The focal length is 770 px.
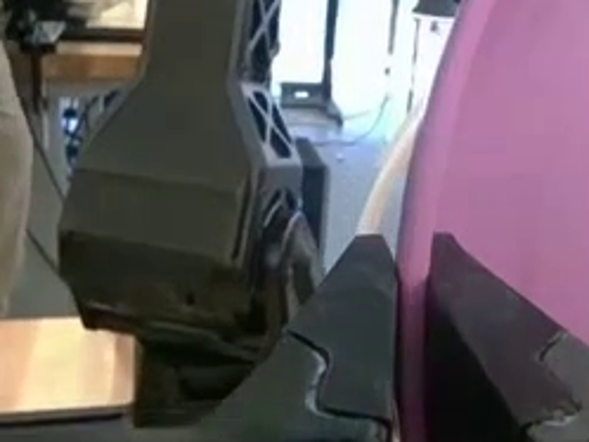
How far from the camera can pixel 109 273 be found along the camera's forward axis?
0.26 meters

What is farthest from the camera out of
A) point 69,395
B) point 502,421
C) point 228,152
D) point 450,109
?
point 69,395

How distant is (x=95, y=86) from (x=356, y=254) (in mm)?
1450

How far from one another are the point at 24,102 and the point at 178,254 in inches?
52.72

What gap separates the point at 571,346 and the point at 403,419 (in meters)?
0.03

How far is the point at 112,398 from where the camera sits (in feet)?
1.26

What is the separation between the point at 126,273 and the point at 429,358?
18.6 centimetres

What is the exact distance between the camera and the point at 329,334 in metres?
0.07

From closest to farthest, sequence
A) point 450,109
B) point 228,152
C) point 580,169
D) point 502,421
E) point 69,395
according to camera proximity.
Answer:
point 502,421 → point 450,109 → point 580,169 → point 228,152 → point 69,395

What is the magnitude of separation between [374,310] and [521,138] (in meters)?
0.05

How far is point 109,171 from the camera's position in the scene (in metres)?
0.26

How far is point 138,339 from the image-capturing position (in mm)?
296

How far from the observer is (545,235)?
122 millimetres

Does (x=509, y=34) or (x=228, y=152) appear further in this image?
(x=228, y=152)

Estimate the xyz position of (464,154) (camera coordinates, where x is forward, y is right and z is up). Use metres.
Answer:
(0.112, 0.025, 0.010)

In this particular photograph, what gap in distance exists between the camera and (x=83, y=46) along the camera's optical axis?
1.47 metres

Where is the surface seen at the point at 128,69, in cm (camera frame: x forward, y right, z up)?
(148.3, -31.7, 29.5)

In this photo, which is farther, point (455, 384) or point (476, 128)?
point (476, 128)

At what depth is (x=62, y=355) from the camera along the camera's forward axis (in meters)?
0.43

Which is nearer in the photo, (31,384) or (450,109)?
(450,109)

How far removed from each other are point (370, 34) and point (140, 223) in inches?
132.83

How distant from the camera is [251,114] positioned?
26.0 centimetres

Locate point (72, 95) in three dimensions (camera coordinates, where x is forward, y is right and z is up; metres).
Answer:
(1.469, -0.419, 0.241)
